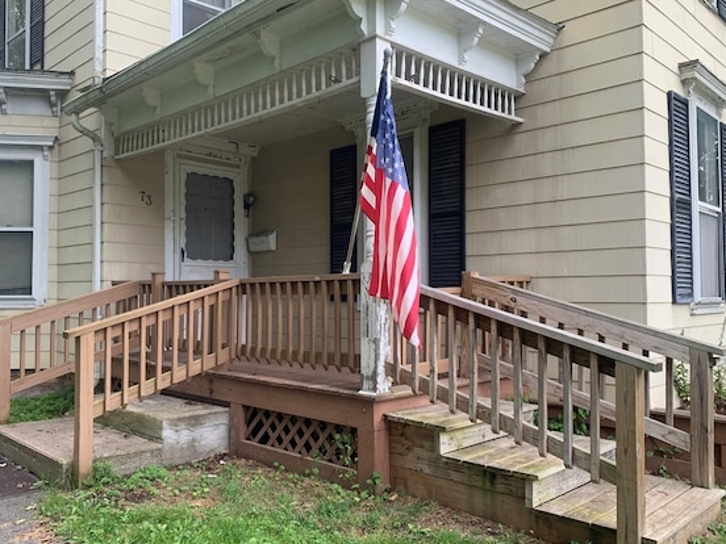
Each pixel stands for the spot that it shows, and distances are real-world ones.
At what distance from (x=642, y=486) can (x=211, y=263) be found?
18.1 feet

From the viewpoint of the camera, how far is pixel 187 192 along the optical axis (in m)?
7.14

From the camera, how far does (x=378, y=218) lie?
3711 mm

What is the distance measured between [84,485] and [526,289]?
3609 mm

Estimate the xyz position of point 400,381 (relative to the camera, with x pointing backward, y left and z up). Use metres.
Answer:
(-4.04, -0.24, -0.72)

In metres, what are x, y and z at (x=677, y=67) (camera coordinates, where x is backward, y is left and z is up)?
(-5.21, -2.61, 1.70)

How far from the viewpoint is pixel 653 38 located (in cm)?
485

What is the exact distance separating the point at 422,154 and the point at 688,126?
2262 millimetres

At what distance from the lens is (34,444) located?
4.46 meters

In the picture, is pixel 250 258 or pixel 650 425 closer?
pixel 650 425

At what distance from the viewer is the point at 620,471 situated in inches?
117

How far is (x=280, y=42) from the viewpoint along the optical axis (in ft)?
15.3

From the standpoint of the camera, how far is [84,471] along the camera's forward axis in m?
3.95

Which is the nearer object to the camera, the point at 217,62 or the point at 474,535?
the point at 474,535

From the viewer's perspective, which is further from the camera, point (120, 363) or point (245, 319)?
point (120, 363)

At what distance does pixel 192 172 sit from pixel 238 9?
10.2 feet

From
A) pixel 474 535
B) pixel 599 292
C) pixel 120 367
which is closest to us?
pixel 474 535

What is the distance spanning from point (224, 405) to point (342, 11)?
10.6ft

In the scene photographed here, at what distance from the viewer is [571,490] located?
3.58m

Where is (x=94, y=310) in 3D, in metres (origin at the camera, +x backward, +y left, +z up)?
(-6.27, 2.78, -0.40)

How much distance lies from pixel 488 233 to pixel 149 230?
12.3 feet

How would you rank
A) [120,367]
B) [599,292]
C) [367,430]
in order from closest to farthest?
[367,430] < [599,292] < [120,367]

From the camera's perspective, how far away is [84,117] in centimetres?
690
